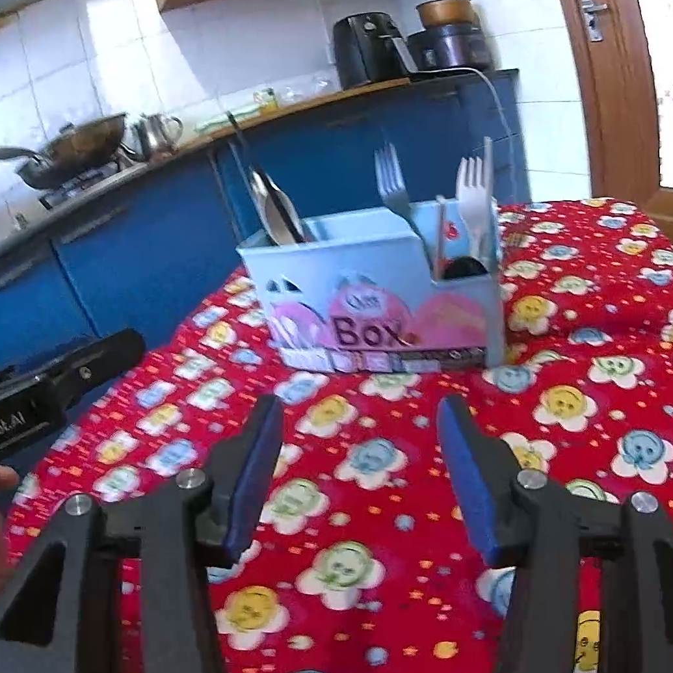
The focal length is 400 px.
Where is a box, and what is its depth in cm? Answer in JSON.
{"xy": [351, 300], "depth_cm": 27.7}
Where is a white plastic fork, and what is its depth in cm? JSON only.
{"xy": [474, 197], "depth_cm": 27.2}
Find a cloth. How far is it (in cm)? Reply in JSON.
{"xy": [362, 588], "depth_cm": 15.6}
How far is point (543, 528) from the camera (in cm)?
5.9
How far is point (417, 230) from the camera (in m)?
0.303
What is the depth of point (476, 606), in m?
0.132
